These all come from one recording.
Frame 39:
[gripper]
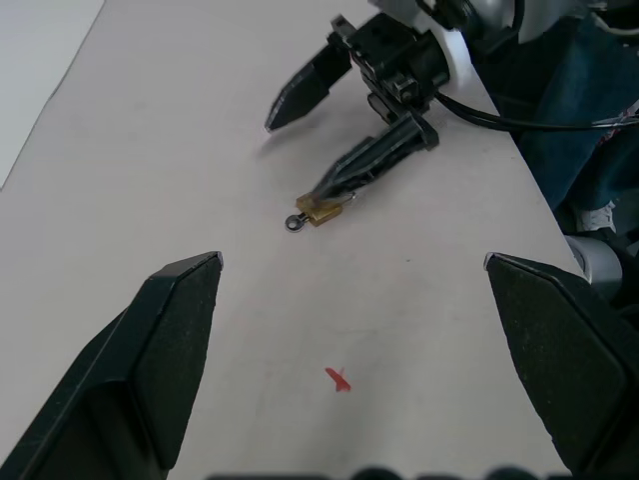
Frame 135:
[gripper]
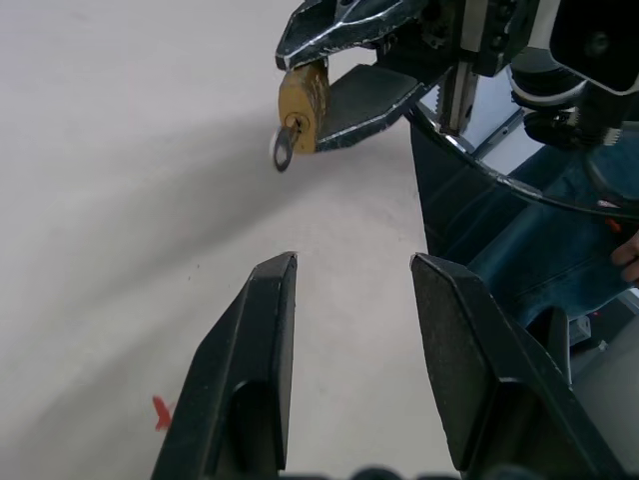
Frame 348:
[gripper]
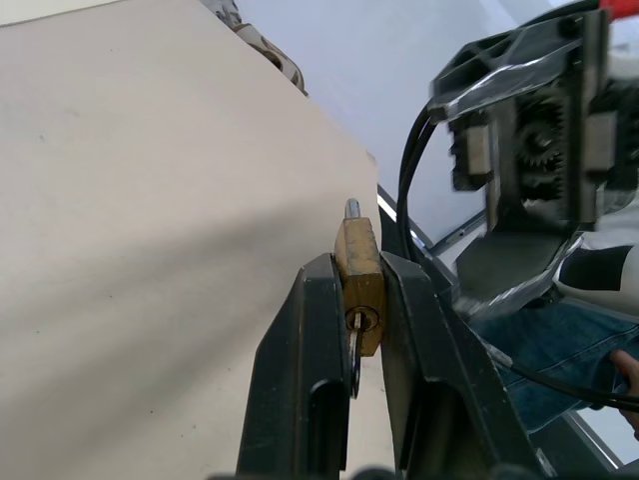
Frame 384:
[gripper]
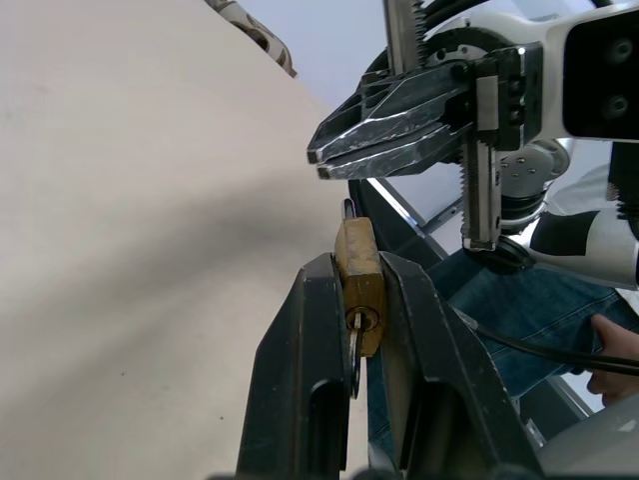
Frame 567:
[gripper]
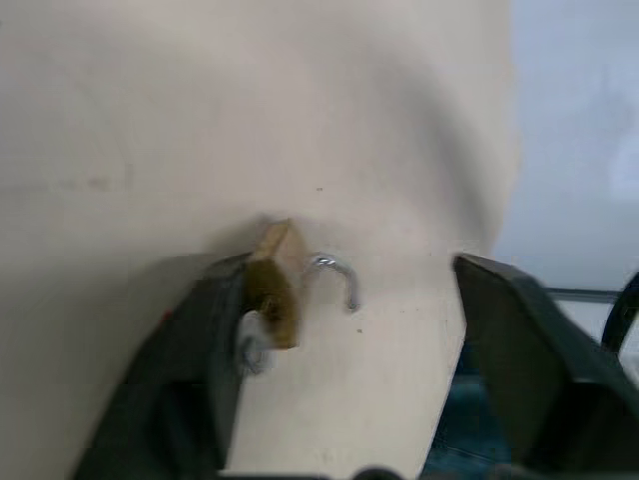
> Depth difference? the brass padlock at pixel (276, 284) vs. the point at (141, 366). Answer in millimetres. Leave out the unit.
25
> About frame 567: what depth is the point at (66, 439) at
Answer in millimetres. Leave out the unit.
67
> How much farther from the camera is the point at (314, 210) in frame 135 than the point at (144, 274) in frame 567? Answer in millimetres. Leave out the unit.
205
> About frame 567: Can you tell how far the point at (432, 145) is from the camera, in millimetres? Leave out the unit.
230
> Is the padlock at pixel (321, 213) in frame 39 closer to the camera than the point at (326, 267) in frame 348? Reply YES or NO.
NO
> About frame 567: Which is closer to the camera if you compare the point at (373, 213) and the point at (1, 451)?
point at (1, 451)
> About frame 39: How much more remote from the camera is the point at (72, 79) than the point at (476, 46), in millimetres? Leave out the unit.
81
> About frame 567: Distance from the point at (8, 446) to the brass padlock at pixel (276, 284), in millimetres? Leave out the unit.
55
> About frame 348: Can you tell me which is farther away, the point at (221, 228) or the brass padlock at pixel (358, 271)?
point at (221, 228)
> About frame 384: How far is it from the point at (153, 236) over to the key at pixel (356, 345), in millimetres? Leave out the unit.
210
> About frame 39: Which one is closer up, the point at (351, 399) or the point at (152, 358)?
point at (152, 358)
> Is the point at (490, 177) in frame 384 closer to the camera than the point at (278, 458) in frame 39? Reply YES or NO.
YES
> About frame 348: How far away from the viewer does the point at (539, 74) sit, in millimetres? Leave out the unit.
120
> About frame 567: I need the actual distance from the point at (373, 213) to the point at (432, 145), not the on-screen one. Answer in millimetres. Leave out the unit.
89
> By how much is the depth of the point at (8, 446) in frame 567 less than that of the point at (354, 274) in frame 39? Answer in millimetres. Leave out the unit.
170
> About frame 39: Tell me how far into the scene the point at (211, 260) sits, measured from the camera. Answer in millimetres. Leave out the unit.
94
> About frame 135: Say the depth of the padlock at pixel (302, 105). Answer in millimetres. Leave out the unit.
108
